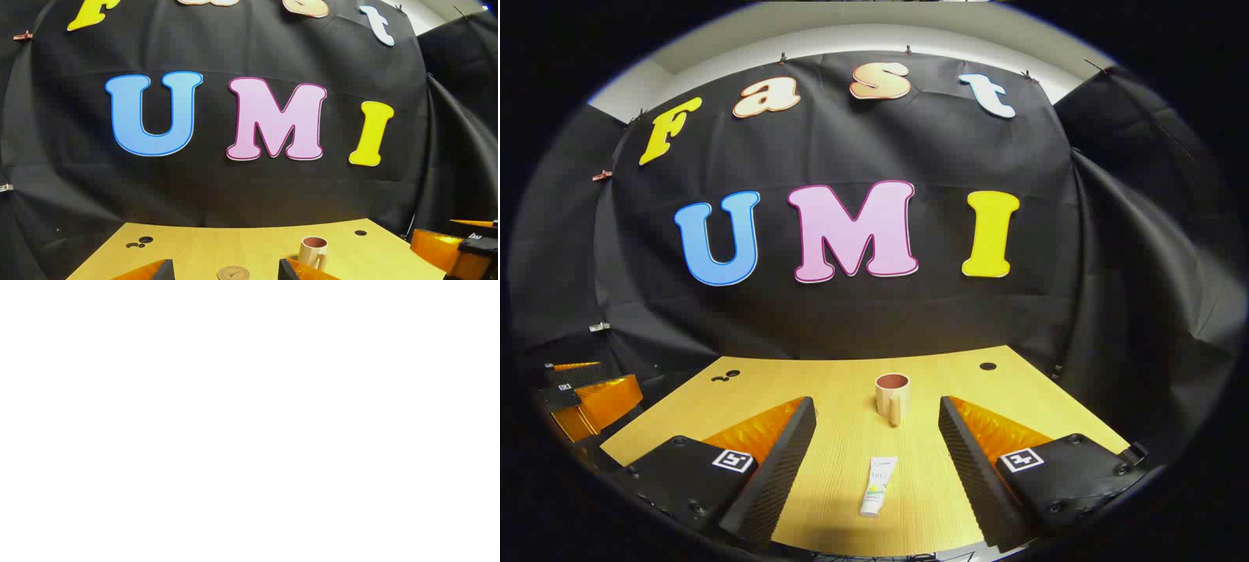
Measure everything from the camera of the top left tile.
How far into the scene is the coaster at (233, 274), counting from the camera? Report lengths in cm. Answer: Roughly 47.6 cm
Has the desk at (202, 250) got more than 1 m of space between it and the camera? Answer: No
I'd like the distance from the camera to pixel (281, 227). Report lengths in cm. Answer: Roughly 79.8 cm
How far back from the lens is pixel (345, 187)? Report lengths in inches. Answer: Roughly 32.2 in
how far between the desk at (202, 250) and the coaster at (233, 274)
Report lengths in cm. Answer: Roughly 16.5 cm
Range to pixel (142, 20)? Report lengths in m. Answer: Roughly 0.623 m
